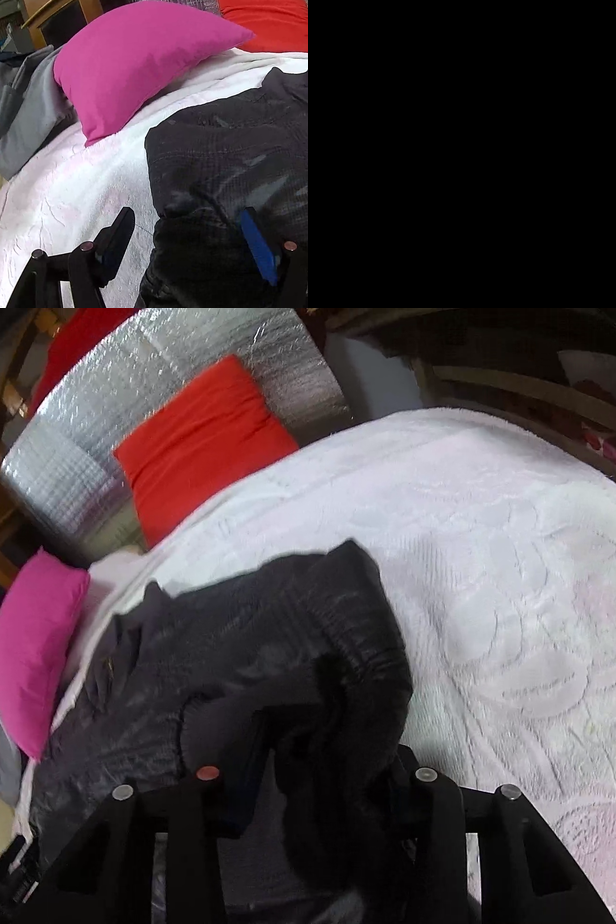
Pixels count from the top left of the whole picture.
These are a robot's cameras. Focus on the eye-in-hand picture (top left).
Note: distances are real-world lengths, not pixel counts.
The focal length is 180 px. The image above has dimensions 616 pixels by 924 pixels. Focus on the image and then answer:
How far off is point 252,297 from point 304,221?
0.056m

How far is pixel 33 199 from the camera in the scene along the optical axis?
275 millimetres

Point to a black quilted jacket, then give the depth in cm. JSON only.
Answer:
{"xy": [290, 160], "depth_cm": 11.4}

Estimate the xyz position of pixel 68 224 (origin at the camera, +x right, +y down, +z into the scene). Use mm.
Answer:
(-115, 87, 205)

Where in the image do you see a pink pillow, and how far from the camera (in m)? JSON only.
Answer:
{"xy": [133, 69], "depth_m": 0.270}

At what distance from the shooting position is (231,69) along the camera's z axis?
0.336 metres

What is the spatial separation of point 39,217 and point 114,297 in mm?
187

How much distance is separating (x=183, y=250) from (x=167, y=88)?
321 mm

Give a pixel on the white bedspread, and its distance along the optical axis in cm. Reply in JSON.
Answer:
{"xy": [68, 184], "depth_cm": 26.0}

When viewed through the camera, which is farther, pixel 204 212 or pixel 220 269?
pixel 204 212

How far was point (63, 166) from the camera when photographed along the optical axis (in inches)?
11.68

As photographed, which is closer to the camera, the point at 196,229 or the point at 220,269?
the point at 220,269

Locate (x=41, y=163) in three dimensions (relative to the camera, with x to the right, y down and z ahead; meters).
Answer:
(-0.251, 0.017, 0.345)

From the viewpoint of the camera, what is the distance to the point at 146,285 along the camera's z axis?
104mm

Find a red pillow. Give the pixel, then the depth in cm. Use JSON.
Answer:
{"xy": [270, 18], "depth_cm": 41.5}

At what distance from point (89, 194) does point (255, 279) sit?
209 millimetres

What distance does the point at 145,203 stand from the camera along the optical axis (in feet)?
0.623

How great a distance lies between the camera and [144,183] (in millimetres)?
209

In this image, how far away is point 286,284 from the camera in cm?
3.9

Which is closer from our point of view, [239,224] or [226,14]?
[239,224]

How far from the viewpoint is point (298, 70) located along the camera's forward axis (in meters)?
0.279
